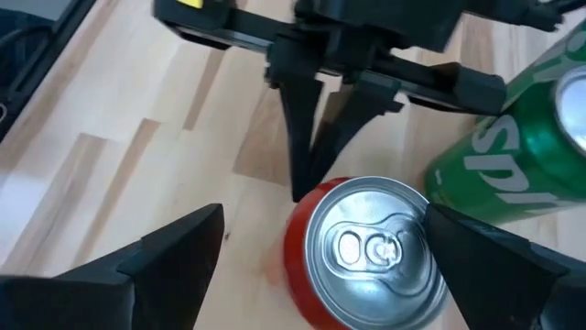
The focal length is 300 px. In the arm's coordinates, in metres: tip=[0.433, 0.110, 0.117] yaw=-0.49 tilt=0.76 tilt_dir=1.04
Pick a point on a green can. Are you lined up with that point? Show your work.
Green can: at (526, 146)
Where the gripper would land if lowered straight down: (325, 217)
Gap right in the picture ≈ 0.099 m
Gap up in the picture ≈ 0.038 m
Picture right, in the arm's axes = (cos(yaw), sin(yaw)) = (cos(-0.49), sin(-0.49)) = (0.882, -0.471)
Picture up, in the arm's axes = (-sin(yaw), cos(yaw)) = (0.471, 0.882)
Move = gap right × picture right + gap up × picture up = 0.099 × (0.882, -0.471) + 0.038 × (0.471, 0.882) = (0.105, -0.013) m
New position = tip + move = (0.433, 0.110) + (0.105, -0.013) = (0.538, 0.097) m
Distance to move = √(0.105² + (-0.013)²) = 0.106 m
Lined up (within 0.02 m)? 0.106 ≥ 0.02, so no
